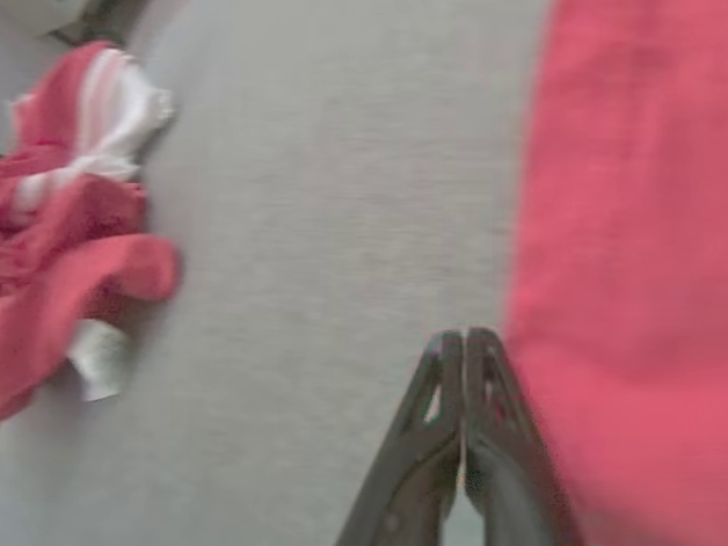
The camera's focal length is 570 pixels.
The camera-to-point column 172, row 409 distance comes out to 0.247 metres.
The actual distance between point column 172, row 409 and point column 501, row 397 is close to 0.198 metres.
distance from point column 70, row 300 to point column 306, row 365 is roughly 0.133 metres
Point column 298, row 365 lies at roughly 0.199 metres from the camera.
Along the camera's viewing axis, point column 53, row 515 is 0.302 metres out.
